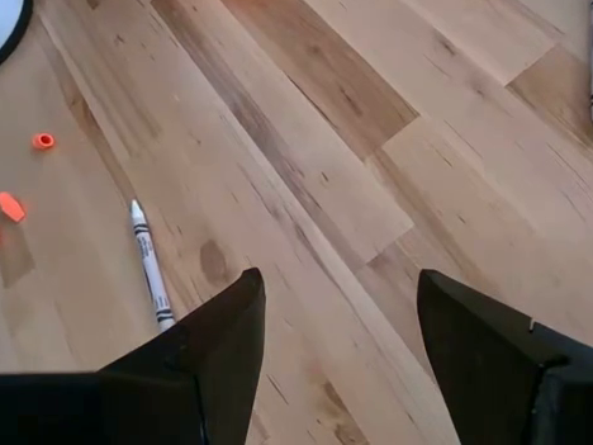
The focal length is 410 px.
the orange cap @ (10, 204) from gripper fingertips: 31.5cm
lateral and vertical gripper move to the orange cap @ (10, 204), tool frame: 24.1cm left, 4.6cm down
